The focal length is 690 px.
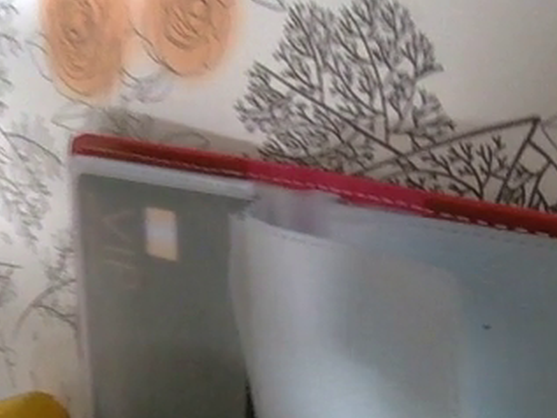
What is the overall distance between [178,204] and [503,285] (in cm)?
6.9

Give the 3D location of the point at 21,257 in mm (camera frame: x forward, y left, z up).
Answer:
(217, 83, -16)

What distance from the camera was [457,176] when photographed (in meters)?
0.11

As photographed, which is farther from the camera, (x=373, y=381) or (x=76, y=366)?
(x=76, y=366)

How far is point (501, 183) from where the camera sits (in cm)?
10.7

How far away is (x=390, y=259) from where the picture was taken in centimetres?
11.1

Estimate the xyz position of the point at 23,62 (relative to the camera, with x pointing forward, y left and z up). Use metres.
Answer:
(0.199, 0.074, 0.043)

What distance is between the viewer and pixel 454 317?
106mm

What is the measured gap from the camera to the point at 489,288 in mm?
102

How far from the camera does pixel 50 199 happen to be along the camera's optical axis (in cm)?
20.0

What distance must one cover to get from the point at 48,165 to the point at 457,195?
12.9 cm

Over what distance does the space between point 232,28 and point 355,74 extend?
0.105ft

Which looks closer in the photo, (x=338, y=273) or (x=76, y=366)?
(x=338, y=273)

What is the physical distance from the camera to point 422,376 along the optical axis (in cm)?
10.9

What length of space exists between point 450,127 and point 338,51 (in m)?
0.03

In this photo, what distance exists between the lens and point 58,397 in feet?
0.70

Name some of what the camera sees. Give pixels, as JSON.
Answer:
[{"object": "loose clear leaf", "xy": [354, 387]}]

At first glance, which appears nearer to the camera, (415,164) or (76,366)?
(415,164)
